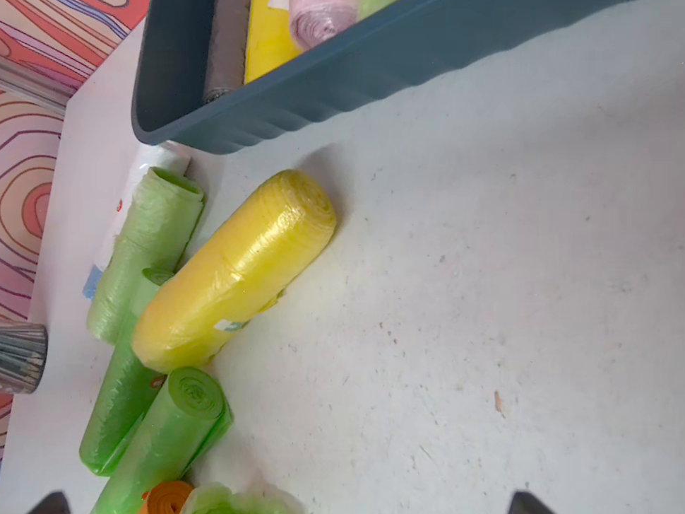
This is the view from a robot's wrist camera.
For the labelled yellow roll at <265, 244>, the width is 5.2 cm.
